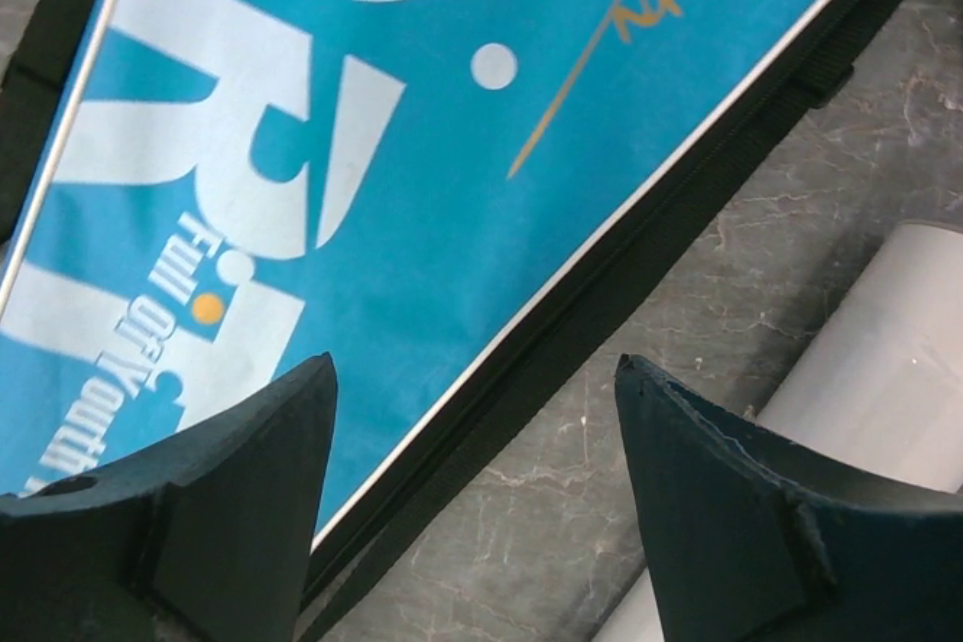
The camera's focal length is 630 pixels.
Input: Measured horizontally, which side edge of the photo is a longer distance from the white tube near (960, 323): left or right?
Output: left
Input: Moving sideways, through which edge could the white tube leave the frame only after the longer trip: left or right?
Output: left
